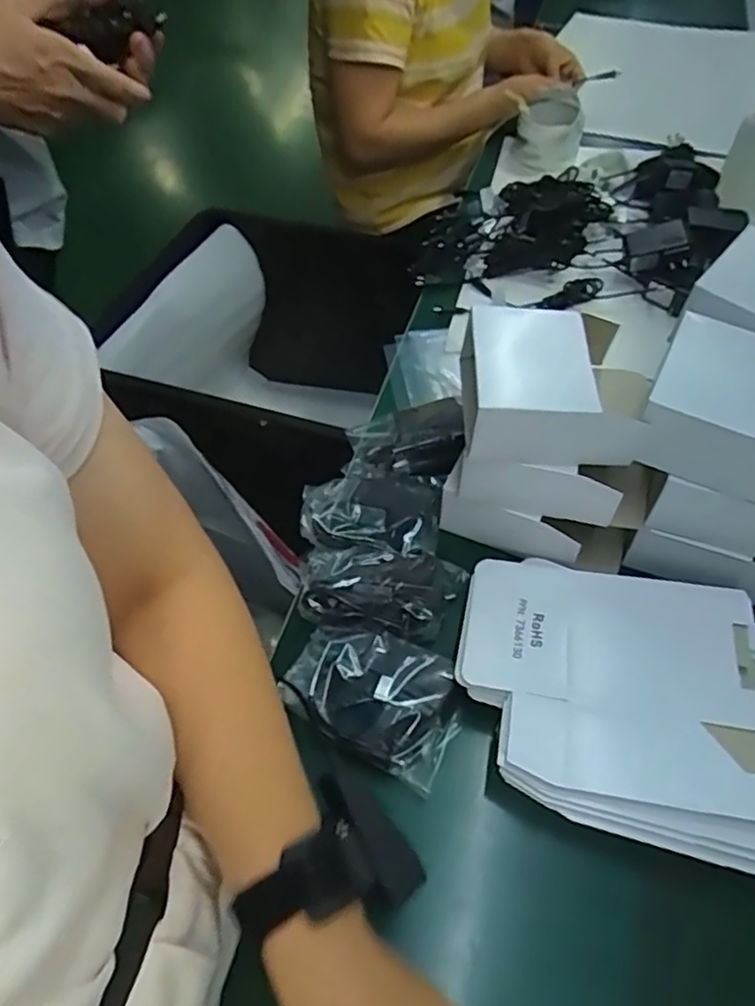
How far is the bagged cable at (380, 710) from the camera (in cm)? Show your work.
Edge pixels: (303, 647), (456, 735)
Actual span ≈ 12.5 cm
Span in pixels = sqrt((456 - 303)^2 + (735 - 647)^2) = 177 px
Focal length ≈ 660 px
Distance = focal length * actual span / span in pixels = 660 * 12.5 / 177 = 46.6 cm
